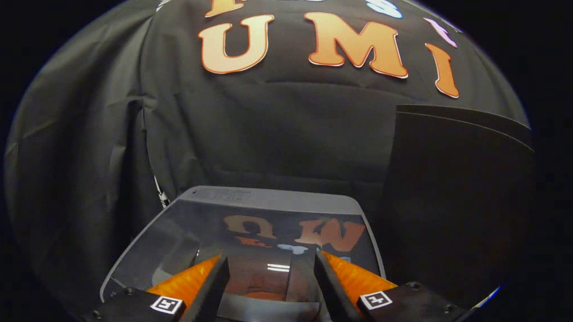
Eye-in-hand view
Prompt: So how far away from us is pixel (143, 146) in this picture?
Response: Around 62.9 centimeters.

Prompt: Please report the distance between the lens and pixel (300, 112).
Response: Around 57.0 centimeters.

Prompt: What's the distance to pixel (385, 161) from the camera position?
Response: Around 55.4 centimeters.

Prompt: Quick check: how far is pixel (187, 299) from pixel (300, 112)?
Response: Around 58.0 centimeters.

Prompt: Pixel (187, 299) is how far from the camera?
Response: Around 6.5 centimeters.

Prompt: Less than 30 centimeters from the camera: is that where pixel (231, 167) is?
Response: No.

